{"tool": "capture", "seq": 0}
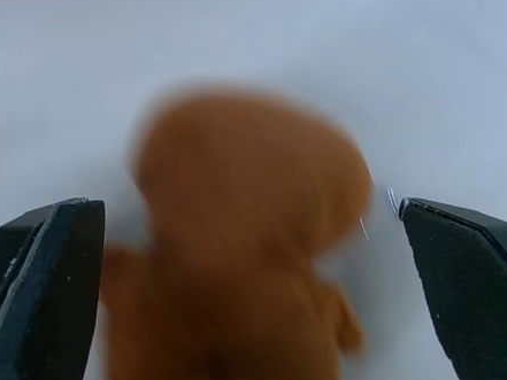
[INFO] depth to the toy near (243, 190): 0.11m
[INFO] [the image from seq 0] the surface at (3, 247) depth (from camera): 0.07m
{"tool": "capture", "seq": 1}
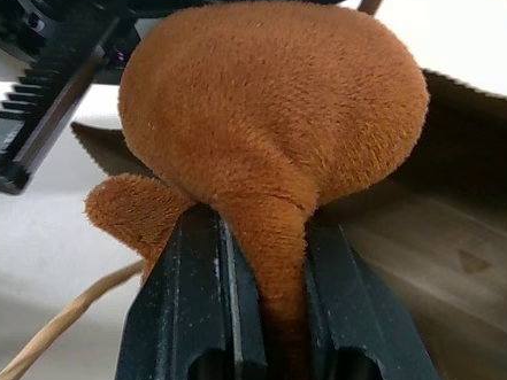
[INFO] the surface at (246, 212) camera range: 0.07m
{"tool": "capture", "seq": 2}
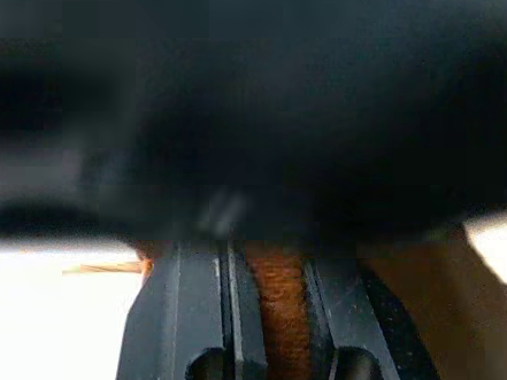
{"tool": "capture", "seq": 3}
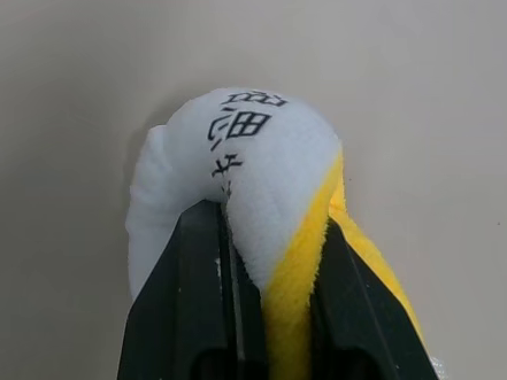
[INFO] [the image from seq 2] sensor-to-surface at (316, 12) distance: 0.07m
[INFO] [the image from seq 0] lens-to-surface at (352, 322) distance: 0.12m
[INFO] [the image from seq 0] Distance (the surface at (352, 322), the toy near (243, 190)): 0.05m
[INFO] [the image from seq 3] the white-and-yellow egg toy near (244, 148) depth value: 0.08m
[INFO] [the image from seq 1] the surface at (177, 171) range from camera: 0.08m
